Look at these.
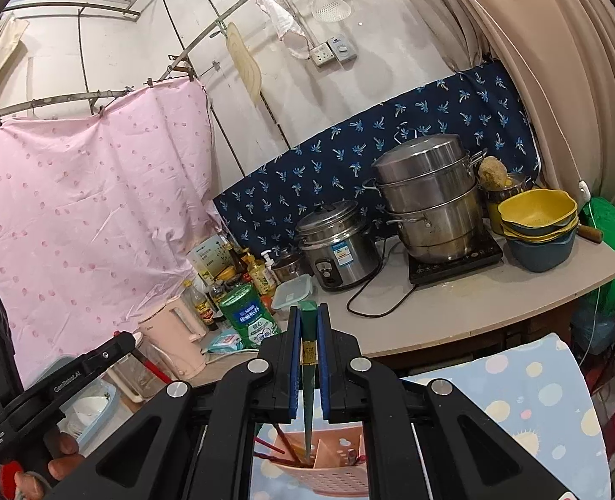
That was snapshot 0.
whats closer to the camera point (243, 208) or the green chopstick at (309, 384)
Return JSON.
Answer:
{"answer": "green chopstick at (309, 384)"}
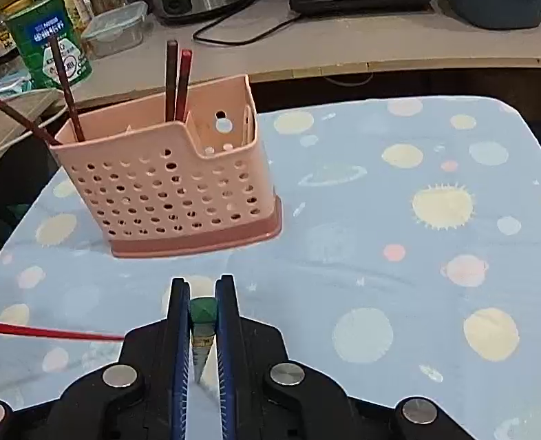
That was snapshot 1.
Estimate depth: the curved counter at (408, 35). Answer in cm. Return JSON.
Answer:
{"answer_cm": 64.2}
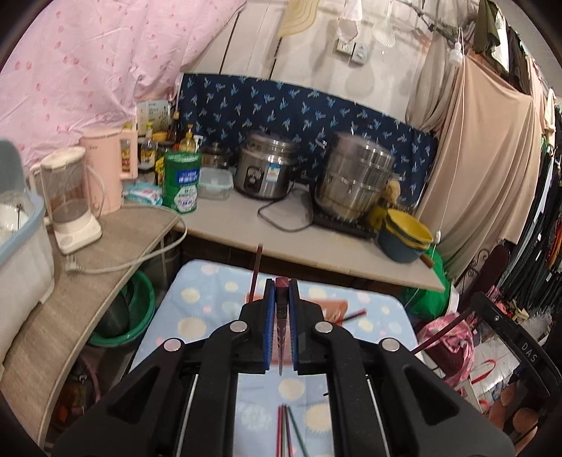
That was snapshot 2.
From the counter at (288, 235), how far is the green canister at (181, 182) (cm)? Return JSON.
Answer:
{"answer_cm": 39.3}
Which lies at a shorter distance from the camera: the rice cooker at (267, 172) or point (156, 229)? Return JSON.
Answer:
{"answer": "point (156, 229)"}
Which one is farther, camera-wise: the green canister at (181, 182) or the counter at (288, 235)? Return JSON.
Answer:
{"answer": "counter"}
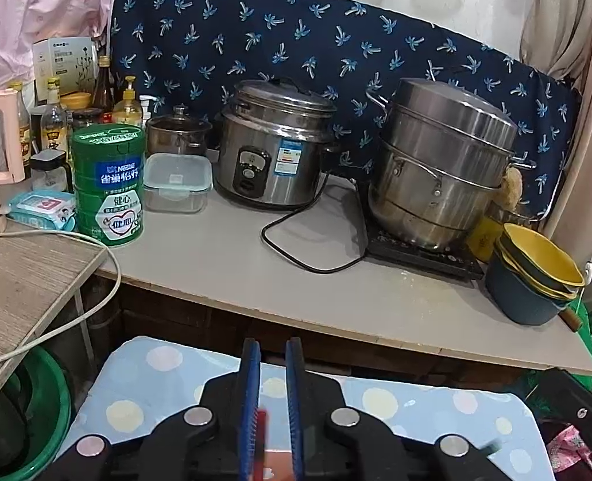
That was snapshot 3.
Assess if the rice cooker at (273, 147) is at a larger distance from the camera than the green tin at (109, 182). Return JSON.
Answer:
{"answer": true}
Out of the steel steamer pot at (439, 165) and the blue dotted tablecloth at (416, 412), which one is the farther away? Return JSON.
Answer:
{"answer": "steel steamer pot"}
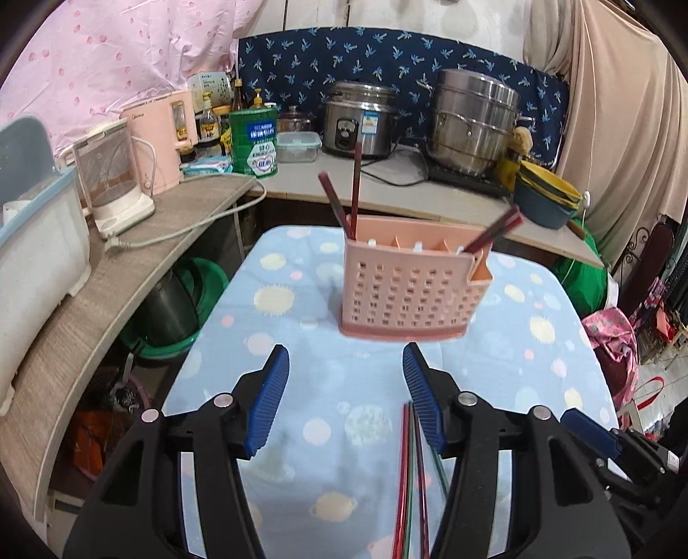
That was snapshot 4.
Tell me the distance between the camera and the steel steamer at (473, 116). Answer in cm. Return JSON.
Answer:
{"answer_cm": 56.6}
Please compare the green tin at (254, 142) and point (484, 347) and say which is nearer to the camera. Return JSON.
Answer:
{"answer": "point (484, 347)"}
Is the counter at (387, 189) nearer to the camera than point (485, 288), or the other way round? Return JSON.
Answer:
{"answer": "point (485, 288)"}
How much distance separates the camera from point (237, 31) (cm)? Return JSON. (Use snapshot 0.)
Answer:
{"answer_cm": 75.5}
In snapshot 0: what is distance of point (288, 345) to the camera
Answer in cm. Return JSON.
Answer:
{"answer_cm": 9.0}
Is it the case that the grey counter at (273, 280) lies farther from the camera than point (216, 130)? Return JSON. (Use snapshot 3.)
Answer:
{"answer": false}
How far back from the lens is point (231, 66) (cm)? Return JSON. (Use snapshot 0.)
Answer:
{"answer_cm": 102.5}
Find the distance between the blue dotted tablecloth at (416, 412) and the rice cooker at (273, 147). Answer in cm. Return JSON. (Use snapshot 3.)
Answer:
{"answer_cm": 54.6}
